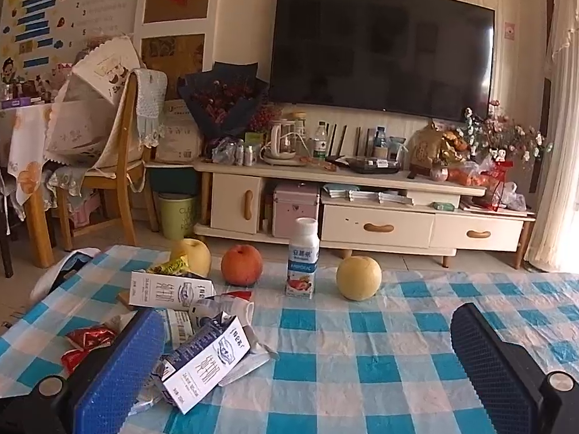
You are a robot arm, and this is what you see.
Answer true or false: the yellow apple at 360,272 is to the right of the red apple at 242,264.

true

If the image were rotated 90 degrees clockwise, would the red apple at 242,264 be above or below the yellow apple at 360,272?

above

